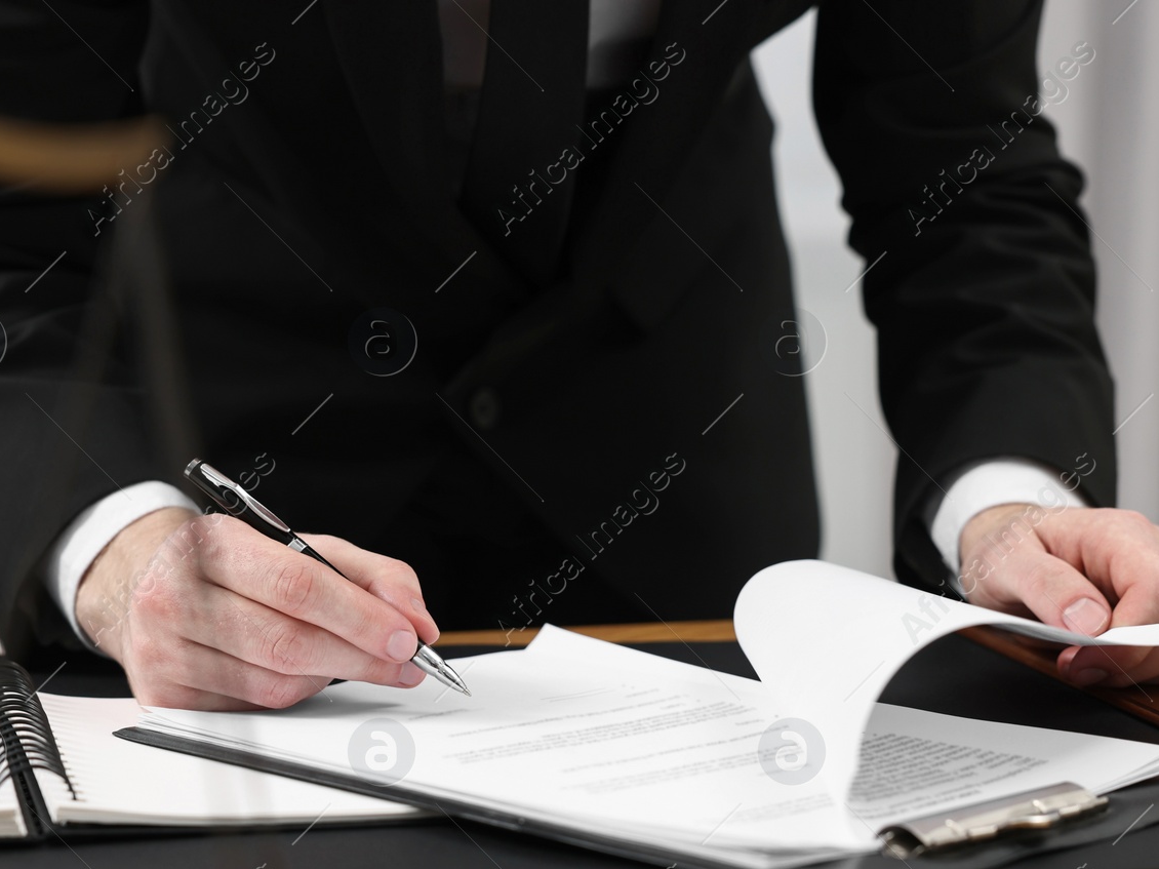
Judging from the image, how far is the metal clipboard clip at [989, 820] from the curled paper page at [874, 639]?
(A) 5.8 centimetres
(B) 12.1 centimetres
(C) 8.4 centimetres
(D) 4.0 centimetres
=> (C)
